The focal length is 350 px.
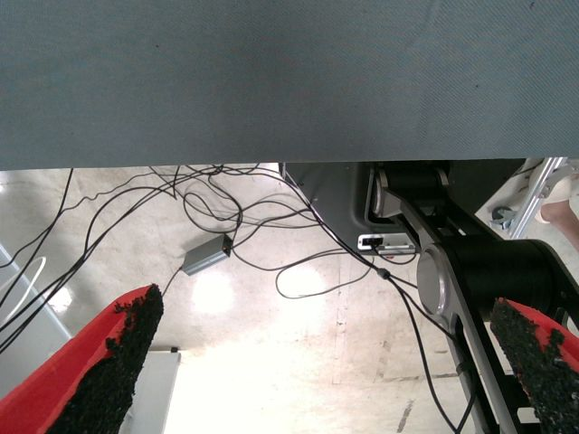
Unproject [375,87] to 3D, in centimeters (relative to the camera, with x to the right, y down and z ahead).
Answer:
(4.0, -6.7, 17.6)

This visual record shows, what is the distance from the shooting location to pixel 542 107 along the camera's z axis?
0.19 m

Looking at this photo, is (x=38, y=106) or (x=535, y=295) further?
(x=535, y=295)

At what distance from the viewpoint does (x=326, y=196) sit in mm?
922

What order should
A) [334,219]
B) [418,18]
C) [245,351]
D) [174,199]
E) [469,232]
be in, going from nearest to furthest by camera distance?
1. [418,18]
2. [469,232]
3. [334,219]
4. [174,199]
5. [245,351]

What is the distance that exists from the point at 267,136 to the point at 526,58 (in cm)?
13.5

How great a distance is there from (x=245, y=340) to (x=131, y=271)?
0.74 m

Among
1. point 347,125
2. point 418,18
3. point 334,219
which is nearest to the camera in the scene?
point 418,18

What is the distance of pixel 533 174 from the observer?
47.41 inches

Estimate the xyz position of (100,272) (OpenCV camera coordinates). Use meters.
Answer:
(-0.871, 0.234, 1.561)

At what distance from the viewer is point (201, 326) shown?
1.86m

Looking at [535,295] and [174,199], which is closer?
[535,295]

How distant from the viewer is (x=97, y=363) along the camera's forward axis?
0.217 feet

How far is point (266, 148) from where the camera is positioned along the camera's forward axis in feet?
0.64

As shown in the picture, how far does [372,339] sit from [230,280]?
0.93 meters

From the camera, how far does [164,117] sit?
18.0 cm

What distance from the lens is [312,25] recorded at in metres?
0.16

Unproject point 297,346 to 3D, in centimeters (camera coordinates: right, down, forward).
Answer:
(0.9, 72.7, 201.8)

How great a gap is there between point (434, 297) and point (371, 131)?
1.295ft

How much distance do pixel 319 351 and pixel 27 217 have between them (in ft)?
5.21

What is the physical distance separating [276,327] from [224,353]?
0.41 metres

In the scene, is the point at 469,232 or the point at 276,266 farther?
the point at 276,266

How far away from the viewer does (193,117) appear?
0.18m
